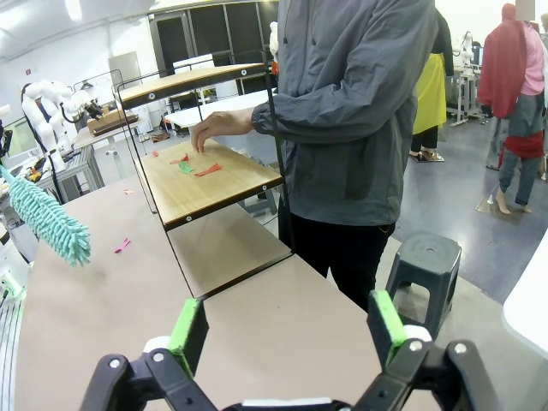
Input: So how far away from us is the grey stool seen at (424,261) in this picture in metres?
Output: 1.08
Input: Does the gap between the lens and the point at (157,265) exceed 1 meter? Write 1 for yes and 0 for no.
Output: 0
Input: How much depth separates the point at (204,203) from the point at (91,223) in metres?
Output: 0.37
Input: Looking at this photo, what's the depth of the point at (130,28) in metres?
Output: 4.83
Input: What is the distance between the camera and the point at (198,21) in metres?
Output: 5.61
Input: Camera-to-point at (499,223) range in metres?
Output: 1.66
